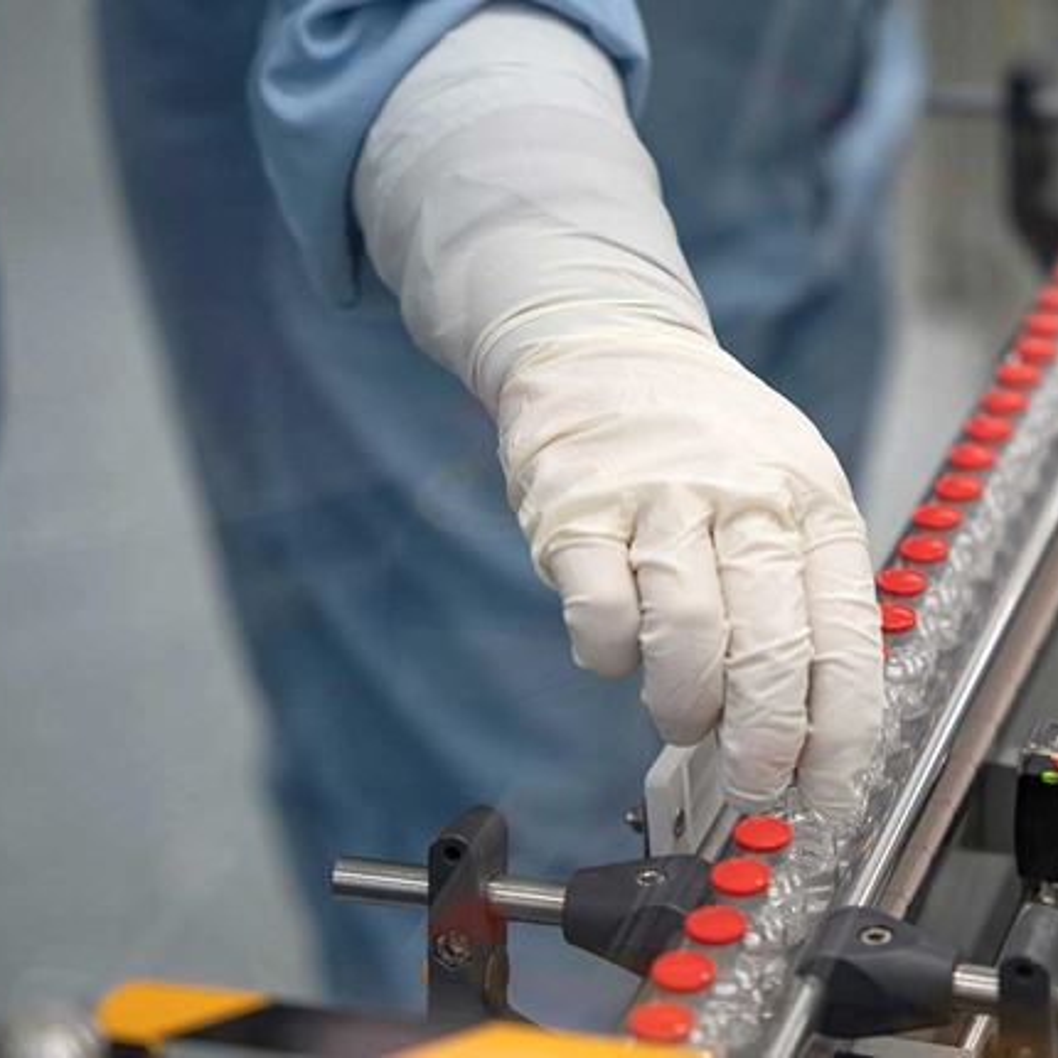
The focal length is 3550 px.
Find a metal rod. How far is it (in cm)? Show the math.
Pixel: (417, 889)
Edges: (330, 874), (564, 906)
Apparent span = √((564 - 330)² + (906 - 874)²) = 236 px
Actual span ≈ 6.7 cm
Depth = focal length · actual span / apparent span = 3550 · 6.7 / 236 = 100.8 cm
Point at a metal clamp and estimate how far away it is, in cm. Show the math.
Pixel: (498, 901)
Edges: (330, 886), (695, 906)
Apparent span = √((695 - 330)² + (906 - 886)²) = 366 px
Actual span ≈ 10.3 cm
Depth = focal length · actual span / apparent span = 3550 · 10.3 / 366 = 99.9 cm
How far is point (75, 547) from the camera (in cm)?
193.3
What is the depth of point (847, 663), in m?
1.04
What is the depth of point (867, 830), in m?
1.07
